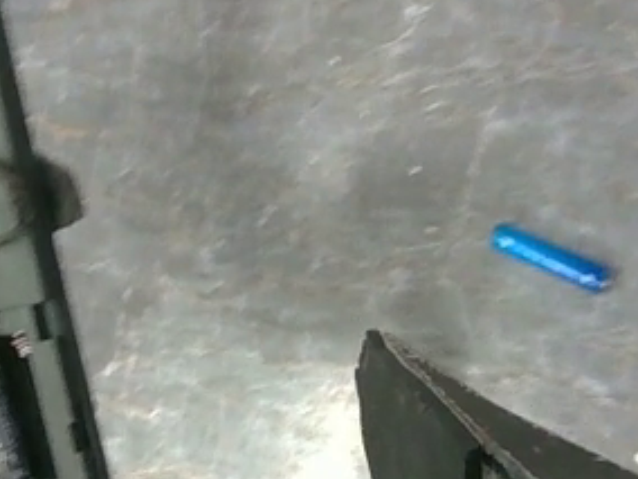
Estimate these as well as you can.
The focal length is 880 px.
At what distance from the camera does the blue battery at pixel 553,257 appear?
334 mm.
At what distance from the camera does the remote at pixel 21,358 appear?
205 mm.
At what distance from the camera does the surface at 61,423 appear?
203 mm.
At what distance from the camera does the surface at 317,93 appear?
390 mm.
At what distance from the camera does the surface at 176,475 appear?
382 mm.
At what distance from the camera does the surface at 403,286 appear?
361 mm.
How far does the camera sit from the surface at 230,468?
373 mm.
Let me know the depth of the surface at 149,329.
399 mm.
